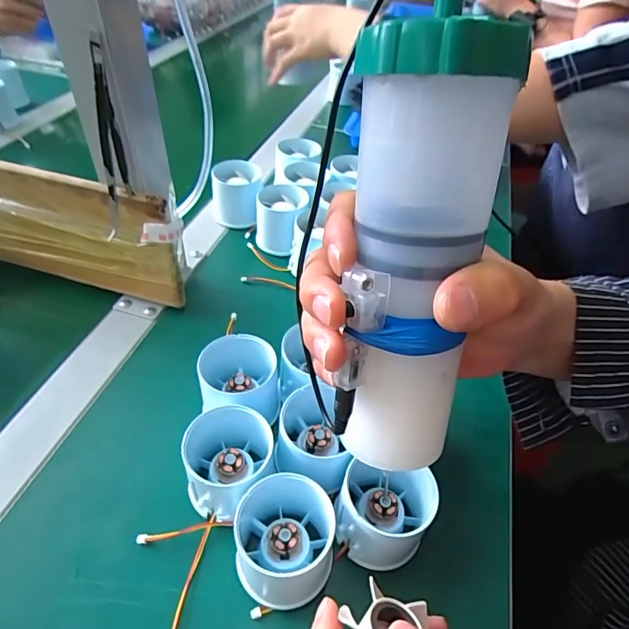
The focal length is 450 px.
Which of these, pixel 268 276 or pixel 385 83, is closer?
pixel 385 83

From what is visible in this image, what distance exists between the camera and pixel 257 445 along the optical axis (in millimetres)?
299

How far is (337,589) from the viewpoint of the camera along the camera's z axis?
0.253 metres

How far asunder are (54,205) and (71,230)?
2.2 centimetres

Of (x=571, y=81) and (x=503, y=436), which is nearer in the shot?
(x=503, y=436)

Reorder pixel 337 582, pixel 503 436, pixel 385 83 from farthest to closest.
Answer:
1. pixel 503 436
2. pixel 337 582
3. pixel 385 83

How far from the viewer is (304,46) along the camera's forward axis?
548 millimetres

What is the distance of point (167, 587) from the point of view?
249 mm

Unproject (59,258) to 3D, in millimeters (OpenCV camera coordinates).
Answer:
(-220, -48, 388)

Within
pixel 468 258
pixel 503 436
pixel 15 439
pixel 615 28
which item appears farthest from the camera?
pixel 615 28

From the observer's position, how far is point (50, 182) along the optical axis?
13.44 inches

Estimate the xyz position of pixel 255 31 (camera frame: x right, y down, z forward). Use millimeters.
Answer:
(-174, -837, 1330)

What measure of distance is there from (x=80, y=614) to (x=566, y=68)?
518 mm

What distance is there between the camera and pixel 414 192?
0.163m

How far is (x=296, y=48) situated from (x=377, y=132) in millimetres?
470

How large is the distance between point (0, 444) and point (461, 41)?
1.110 ft

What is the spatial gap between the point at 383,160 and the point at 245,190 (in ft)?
1.056

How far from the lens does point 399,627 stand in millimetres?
176

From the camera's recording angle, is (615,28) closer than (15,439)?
No

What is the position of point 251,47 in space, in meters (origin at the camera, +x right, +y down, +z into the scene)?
(-0.193, -0.821, 1.384)

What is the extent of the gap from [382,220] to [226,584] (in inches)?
8.65

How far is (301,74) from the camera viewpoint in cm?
59.7

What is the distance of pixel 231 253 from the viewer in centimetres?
46.3
